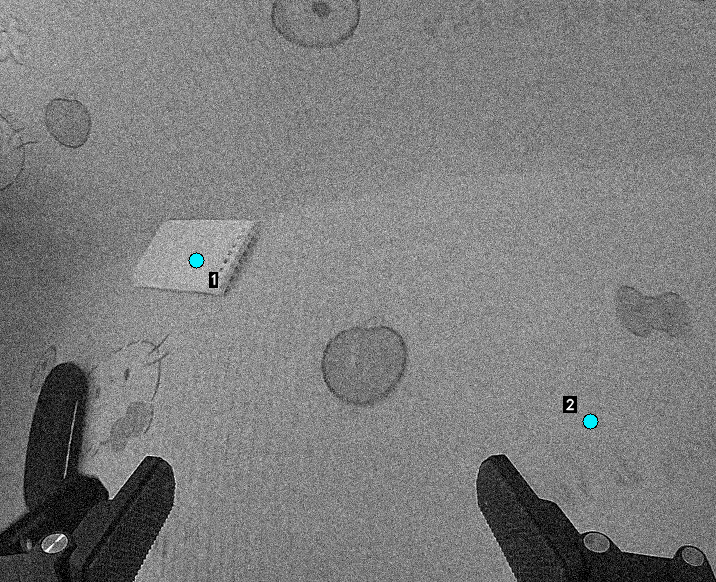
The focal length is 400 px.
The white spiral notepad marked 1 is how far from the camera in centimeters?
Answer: 33.8
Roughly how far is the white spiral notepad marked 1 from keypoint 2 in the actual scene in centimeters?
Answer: 33.0
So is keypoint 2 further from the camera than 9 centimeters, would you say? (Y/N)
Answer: Y.
